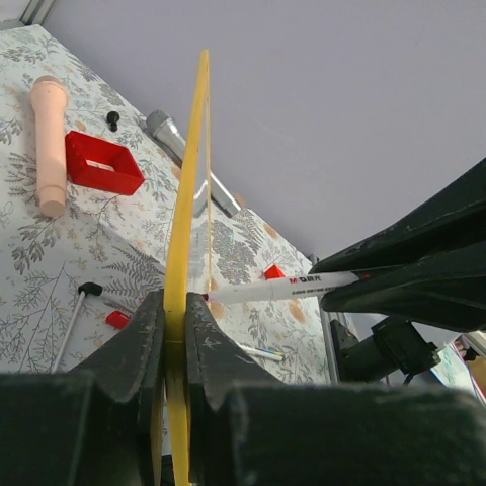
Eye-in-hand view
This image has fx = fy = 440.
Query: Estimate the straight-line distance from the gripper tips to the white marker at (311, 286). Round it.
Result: About 0.08 m straight-line.
